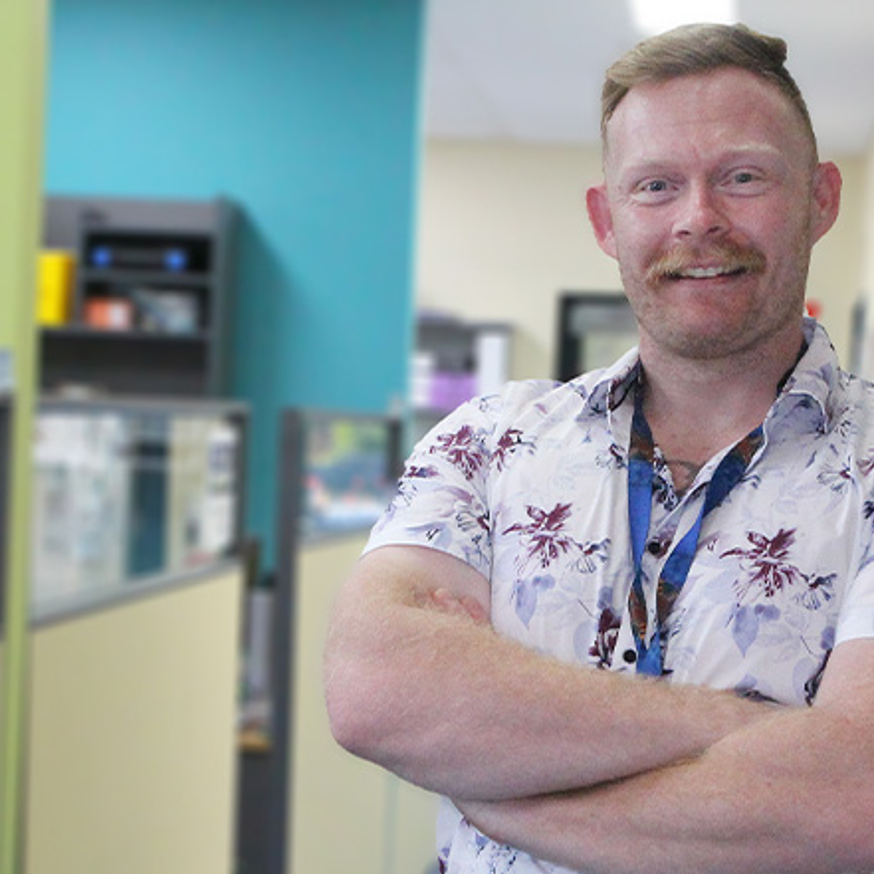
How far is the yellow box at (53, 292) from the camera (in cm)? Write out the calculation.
Endpoints: (57, 249), (54, 326)
Real size ≈ 31.3 cm
Apparent size = √((57 − 54)² + (326 − 249)²) = 77 px
Focal length ≈ 1540 px
Distance = focal length × real size ÷ apparent size = 1540 × 31.3 ÷ 77 = 626.0 cm
